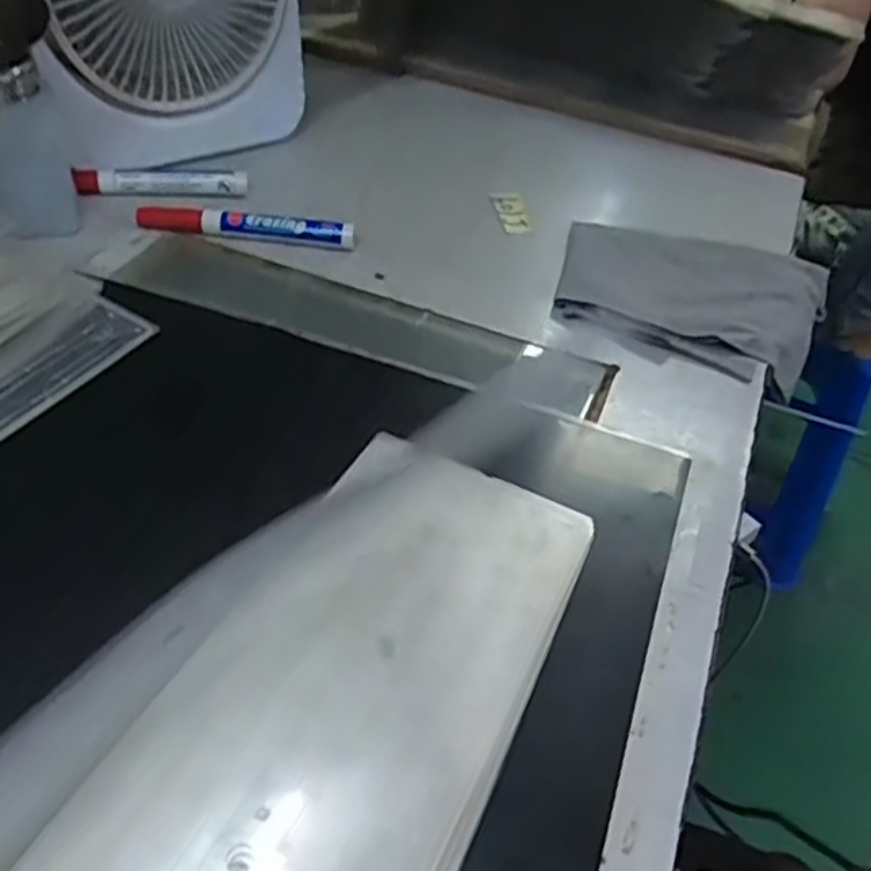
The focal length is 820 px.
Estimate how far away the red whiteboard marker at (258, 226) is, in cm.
53.6
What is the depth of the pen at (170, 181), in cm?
56.8
